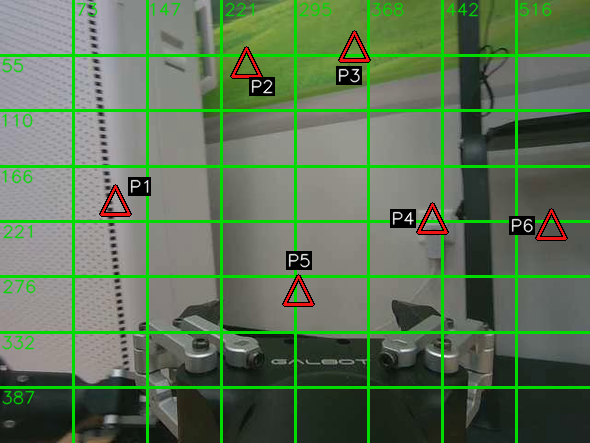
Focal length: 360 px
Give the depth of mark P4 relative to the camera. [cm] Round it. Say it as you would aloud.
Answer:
Ninety-two centimetres
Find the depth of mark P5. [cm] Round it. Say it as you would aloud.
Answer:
One hundred twelve centimetres
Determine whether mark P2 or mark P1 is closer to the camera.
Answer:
Mark P1
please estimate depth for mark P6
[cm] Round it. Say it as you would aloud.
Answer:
Eighty-two centimetres
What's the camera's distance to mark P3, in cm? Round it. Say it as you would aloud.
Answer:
Ninety-seven centimetres
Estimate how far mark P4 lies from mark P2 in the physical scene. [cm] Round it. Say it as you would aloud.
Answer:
Seventy-three centimetres
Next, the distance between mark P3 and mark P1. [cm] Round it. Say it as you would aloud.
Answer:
Seventy-three centimetres
